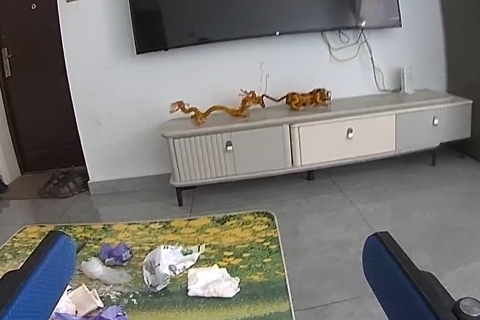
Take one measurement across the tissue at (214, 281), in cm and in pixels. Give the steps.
Actual size ≈ 7.6 cm
Opposite edges: (187, 281), (240, 281)
Size in pixels = 240 - 187 = 53 px
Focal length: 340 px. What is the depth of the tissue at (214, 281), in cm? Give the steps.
Distance = focal length · actual size / size in pixels = 340 · 7.6 / 53 = 48.8 cm
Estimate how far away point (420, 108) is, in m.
1.688
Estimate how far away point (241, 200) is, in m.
1.782
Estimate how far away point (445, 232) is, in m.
1.159
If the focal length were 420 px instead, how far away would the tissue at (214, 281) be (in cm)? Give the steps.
Distance = focal length · actual size / size in pixels = 420 · 7.6 / 53 = 60.2 cm
